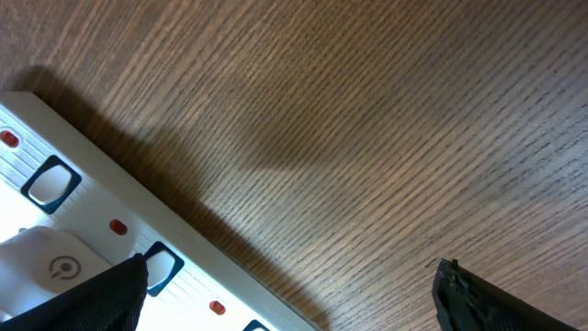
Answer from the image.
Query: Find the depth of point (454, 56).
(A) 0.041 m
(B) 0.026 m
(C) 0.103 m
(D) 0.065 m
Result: C
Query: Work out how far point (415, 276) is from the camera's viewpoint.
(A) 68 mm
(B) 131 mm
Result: B
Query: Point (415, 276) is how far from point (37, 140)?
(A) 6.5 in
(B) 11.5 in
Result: A
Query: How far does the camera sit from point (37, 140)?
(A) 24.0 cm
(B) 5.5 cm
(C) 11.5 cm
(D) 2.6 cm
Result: C
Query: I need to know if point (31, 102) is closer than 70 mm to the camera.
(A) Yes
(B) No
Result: B
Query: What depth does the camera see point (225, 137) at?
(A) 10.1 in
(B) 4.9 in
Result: B
